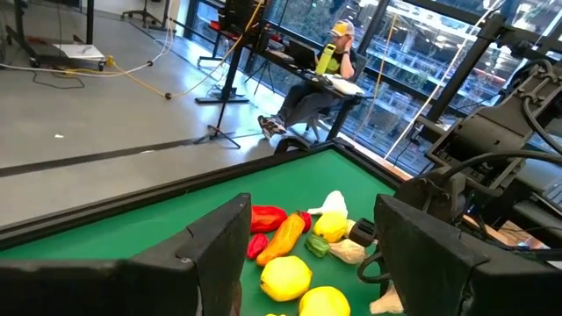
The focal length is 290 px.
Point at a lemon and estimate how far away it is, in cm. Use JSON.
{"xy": [285, 279], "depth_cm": 33.5}
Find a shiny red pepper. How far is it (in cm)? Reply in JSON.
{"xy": [305, 215], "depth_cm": 48.5}
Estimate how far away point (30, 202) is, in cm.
124.9
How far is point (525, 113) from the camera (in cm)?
28.6
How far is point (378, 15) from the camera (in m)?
3.035
